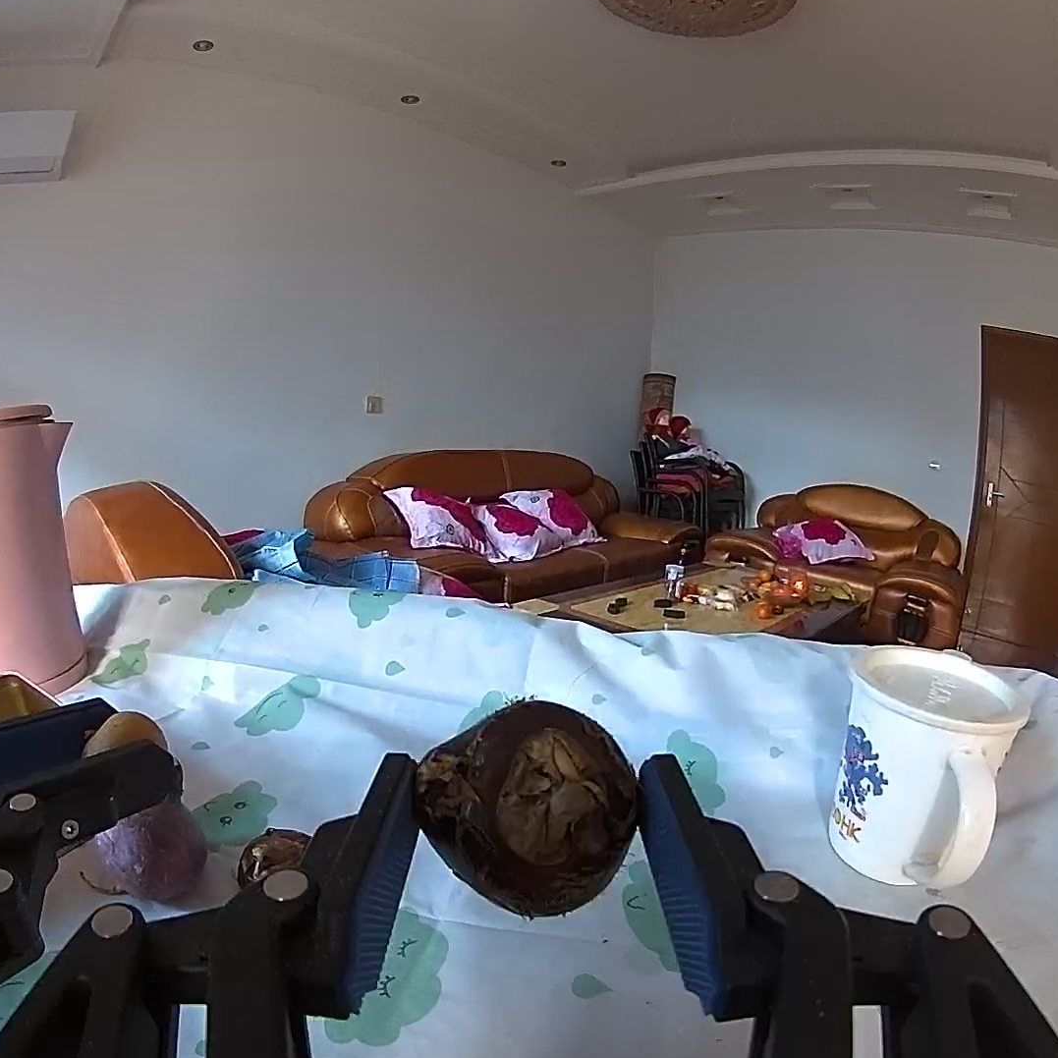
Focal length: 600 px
Operator: Width of the larger dark brown fruit at column 529, row 807 please.
A: 4.0 centimetres
B: 7.6 centimetres
Robot: A
Operator: Distance from camera: which is greater, the white lidded mug at column 922, row 773 or the larger dark brown fruit at column 529, row 807?
A: the white lidded mug
B: the larger dark brown fruit
Robot: A
Operator: For this image, determine the depth of the purple fruit at column 151, row 854.
A: 9.4 centimetres
B: 19.1 centimetres
Robot: B
